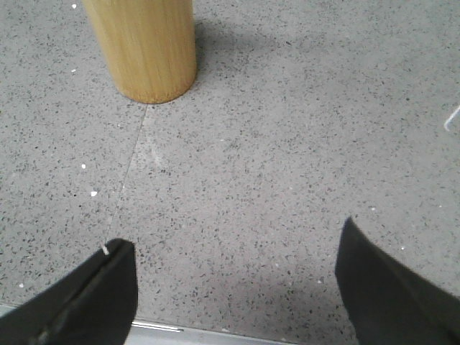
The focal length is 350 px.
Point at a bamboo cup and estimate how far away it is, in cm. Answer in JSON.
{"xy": [144, 47], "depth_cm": 26.6}
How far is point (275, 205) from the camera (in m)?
0.280
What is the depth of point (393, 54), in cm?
35.6
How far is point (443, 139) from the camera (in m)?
0.310
